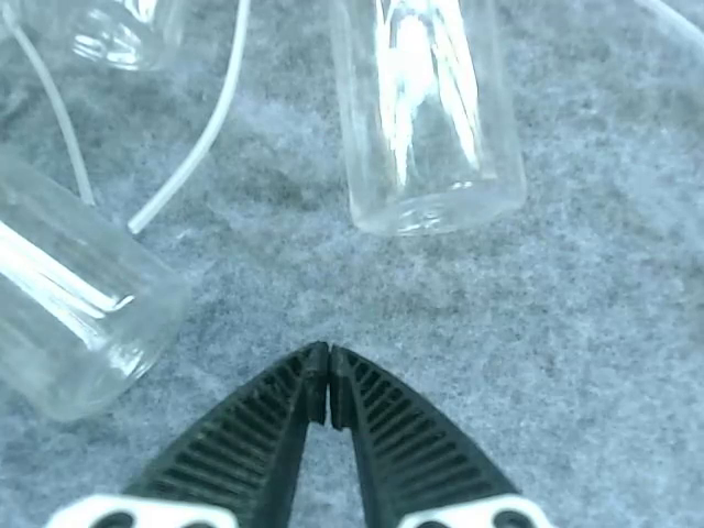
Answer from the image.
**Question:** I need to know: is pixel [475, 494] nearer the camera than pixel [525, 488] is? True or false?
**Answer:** True

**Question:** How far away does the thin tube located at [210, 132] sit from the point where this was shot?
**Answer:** 14.5 cm

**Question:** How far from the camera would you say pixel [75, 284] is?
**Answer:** 12.7 cm

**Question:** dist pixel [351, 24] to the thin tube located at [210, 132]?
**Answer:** 5.3 cm

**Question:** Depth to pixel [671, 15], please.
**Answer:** 14.8 cm

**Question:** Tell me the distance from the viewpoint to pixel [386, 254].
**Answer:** 13.8 cm

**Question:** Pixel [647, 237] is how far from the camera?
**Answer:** 13.7 cm

